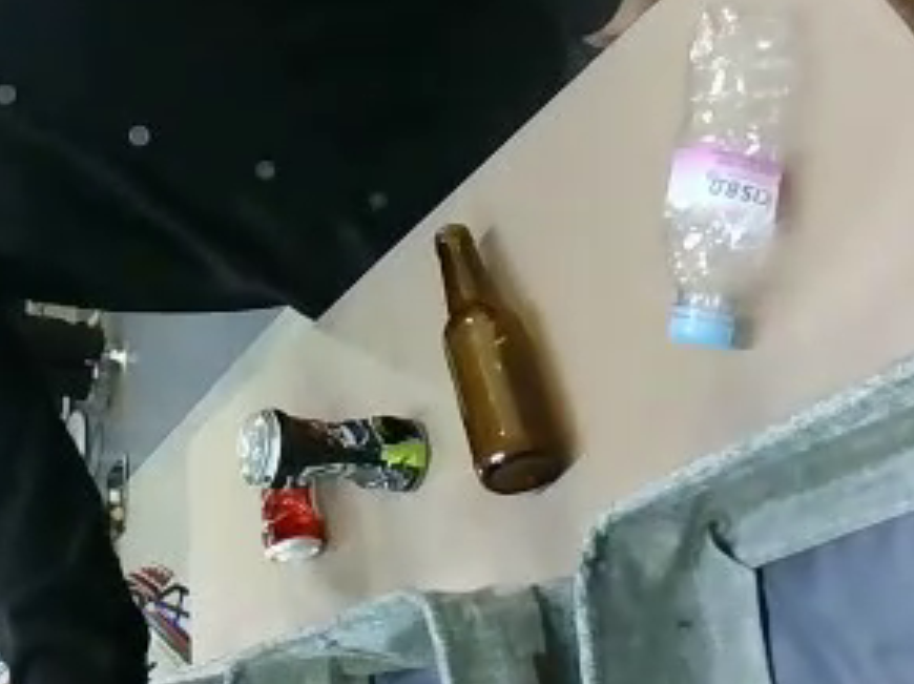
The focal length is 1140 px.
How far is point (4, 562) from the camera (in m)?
0.797
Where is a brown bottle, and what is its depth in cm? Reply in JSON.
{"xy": [502, 398], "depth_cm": 67.2}
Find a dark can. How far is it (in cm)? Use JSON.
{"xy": [313, 446], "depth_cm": 83.8}
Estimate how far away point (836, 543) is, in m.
0.480
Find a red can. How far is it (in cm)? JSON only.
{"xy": [291, 524], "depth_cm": 96.7}
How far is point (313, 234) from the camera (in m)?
0.935
